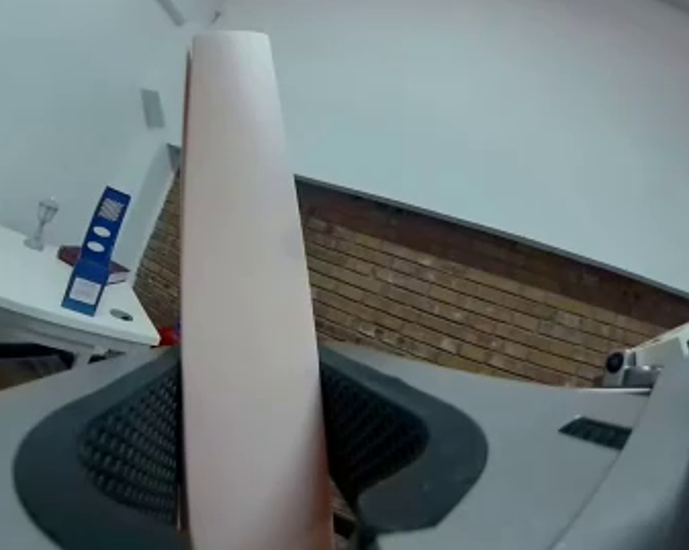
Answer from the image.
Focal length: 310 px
Query: How far away does the surface at (146,330) sit from the point where this was shot? Roughly is fine.
Result: 0.7 meters
Query: How much more distant than the surface at (227,43) is the surface at (371,264)? Roughly is fine.
Result: 1.2 meters
Query: Report the depth value at the surface at (440,23). Roughly is fine.
Result: 1.2 meters
